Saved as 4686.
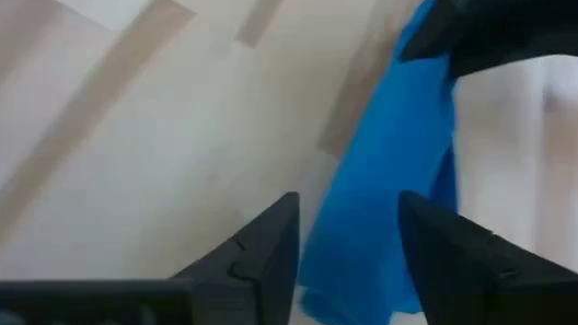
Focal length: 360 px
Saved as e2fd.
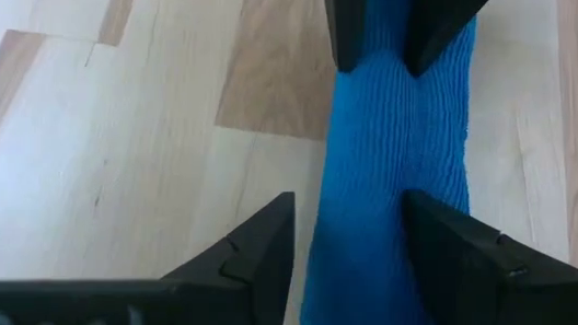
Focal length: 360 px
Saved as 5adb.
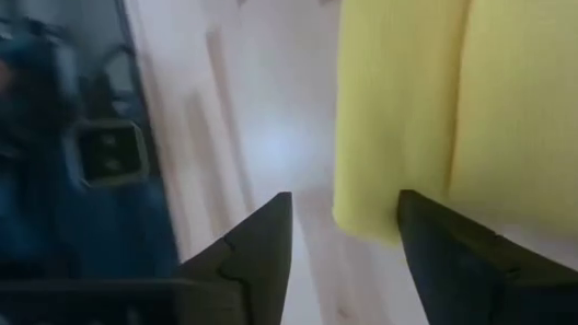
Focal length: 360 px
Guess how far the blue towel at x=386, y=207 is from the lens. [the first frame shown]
13 centimetres

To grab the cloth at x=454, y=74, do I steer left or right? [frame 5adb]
right

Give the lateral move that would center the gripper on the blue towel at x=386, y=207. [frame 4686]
right by 2 centimetres

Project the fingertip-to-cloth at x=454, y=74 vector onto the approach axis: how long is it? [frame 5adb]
1 centimetre

